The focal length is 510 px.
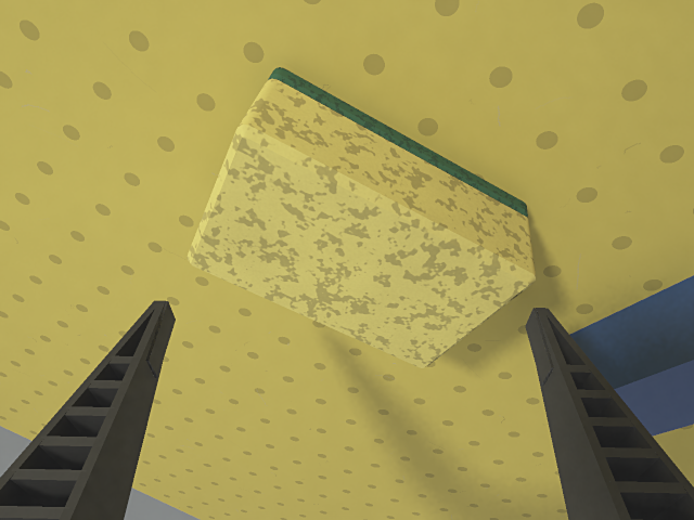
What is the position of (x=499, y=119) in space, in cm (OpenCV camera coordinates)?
(4.2, -3.8, 13.9)

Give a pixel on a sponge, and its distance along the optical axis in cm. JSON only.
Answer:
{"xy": [360, 225], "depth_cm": 12.9}

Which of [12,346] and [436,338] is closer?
[436,338]

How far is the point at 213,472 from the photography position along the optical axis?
0.363 metres

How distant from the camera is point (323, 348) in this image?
9.04 inches

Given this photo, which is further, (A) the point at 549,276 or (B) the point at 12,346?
(B) the point at 12,346

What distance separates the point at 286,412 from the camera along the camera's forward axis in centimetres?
27.9

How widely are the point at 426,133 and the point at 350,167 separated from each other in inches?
1.30

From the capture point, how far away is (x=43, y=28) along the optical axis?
0.143m

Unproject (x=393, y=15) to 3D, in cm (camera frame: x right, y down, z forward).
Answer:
(1.1, -6.0, 12.4)

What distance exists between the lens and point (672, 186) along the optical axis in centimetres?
14.4

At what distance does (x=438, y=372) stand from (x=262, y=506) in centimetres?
24.4

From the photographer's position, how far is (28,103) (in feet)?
0.532

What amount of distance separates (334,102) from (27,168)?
0.120 meters

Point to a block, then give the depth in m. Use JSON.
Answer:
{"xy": [648, 356], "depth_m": 0.162}

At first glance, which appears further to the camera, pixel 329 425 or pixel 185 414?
pixel 185 414

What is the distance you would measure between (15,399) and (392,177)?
0.324 m

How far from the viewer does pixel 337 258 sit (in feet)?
0.456

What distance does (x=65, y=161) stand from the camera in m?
0.177
